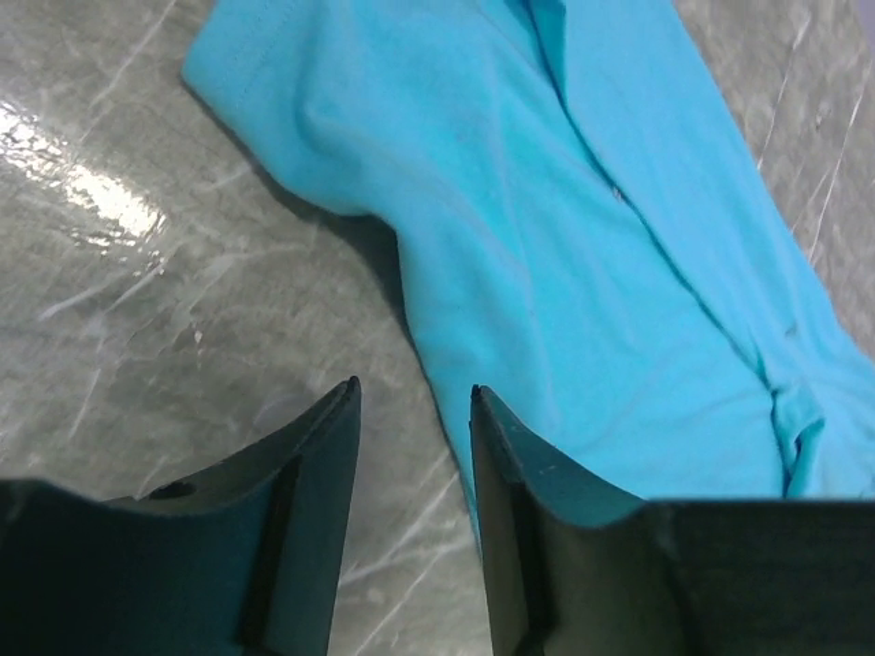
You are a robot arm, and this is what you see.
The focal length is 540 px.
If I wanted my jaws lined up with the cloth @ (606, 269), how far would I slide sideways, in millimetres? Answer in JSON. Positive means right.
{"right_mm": 88}
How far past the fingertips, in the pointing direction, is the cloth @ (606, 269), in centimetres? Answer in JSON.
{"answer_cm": 10.9}
